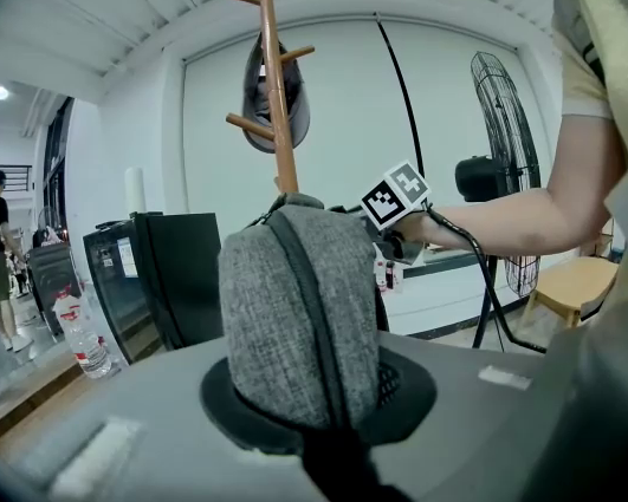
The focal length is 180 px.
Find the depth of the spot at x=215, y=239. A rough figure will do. 714mm
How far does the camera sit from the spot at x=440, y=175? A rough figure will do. 1035mm
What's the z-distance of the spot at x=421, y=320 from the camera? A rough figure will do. 1071mm
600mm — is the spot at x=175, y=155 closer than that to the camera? No
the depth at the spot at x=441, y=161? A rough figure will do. 1009mm
